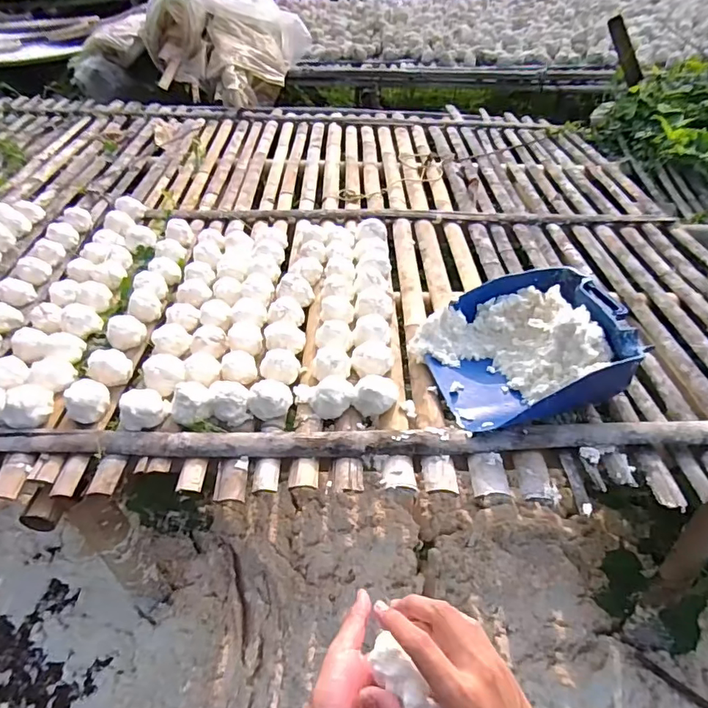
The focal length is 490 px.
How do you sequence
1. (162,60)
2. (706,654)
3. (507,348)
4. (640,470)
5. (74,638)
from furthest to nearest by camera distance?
(162,60) > (74,638) > (706,654) > (507,348) > (640,470)

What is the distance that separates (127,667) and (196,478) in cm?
82.8

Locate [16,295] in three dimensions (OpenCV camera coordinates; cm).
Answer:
(-73.4, -12.7, 107.5)

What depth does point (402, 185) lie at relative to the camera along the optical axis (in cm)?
152.9

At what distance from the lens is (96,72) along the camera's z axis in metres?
2.138

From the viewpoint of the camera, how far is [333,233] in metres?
1.261

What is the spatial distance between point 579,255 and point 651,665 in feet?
3.088

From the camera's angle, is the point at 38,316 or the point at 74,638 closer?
the point at 38,316

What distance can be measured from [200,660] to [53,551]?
59.0 cm

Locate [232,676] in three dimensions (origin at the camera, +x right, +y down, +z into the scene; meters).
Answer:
(-0.272, 0.721, 1.106)

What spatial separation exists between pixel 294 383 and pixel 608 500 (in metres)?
0.814

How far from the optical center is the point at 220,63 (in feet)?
7.081

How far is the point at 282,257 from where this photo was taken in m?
1.200

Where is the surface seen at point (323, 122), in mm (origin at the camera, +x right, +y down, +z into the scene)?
(-119, -906, 1936)

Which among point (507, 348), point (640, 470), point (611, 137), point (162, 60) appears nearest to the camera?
point (640, 470)

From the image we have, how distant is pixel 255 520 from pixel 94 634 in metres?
0.518

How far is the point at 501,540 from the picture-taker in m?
1.235

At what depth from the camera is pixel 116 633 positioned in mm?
1306

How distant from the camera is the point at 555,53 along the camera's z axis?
7.720 ft

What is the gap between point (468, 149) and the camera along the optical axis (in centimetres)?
177.0

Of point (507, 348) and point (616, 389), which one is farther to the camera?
point (507, 348)

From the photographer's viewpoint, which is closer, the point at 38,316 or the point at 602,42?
the point at 38,316

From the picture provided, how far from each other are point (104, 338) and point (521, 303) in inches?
32.36
